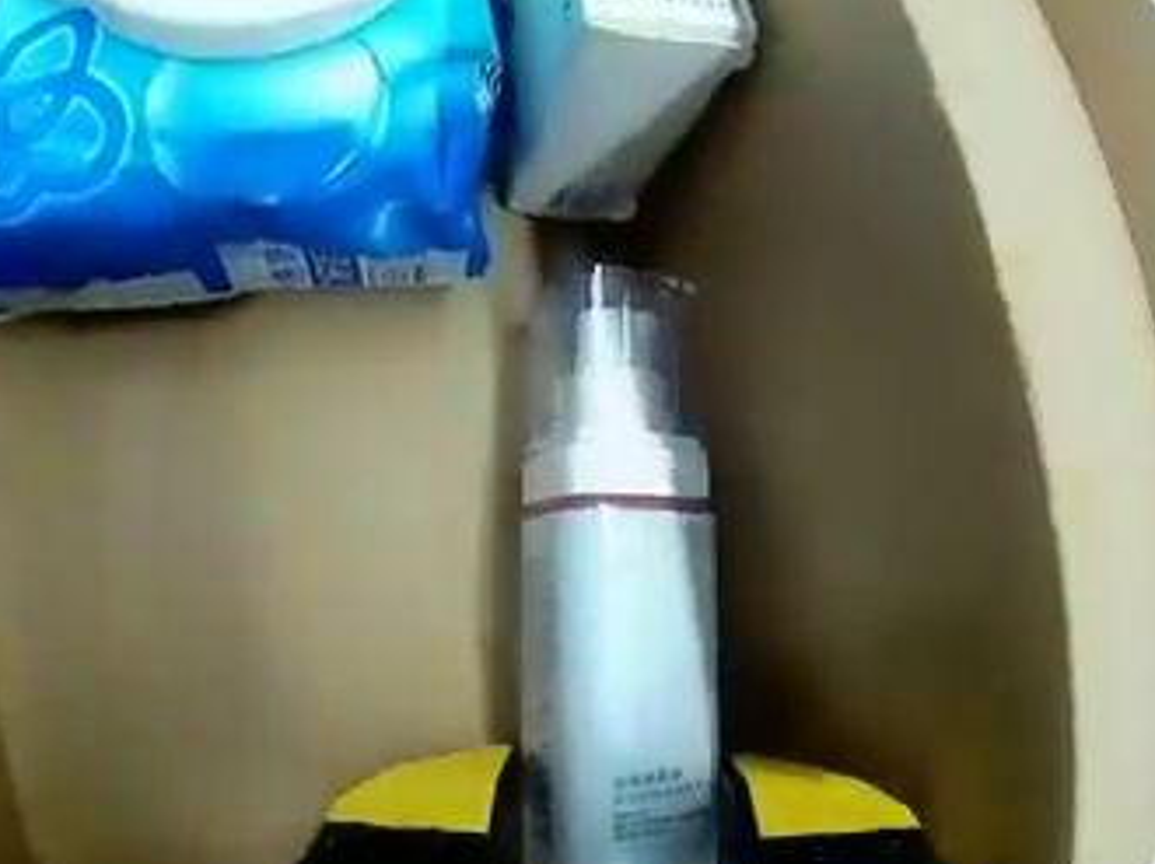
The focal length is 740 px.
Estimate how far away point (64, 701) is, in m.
0.103
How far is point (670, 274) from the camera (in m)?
0.133
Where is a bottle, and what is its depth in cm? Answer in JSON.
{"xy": [617, 519], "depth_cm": 10.5}
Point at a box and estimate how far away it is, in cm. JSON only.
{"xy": [624, 1], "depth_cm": 9.0}
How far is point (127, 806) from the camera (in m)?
0.102
